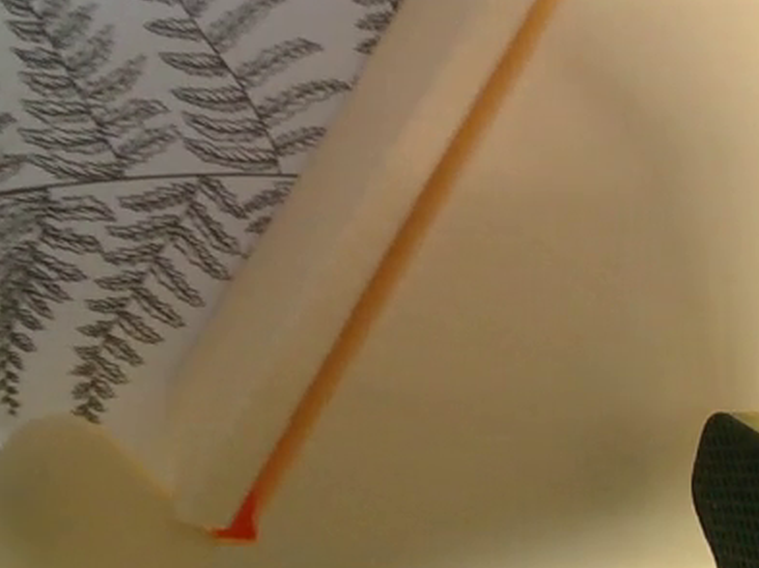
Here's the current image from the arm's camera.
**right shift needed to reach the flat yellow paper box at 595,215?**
yes

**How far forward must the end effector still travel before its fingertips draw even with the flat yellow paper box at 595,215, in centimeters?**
1.4 centimeters

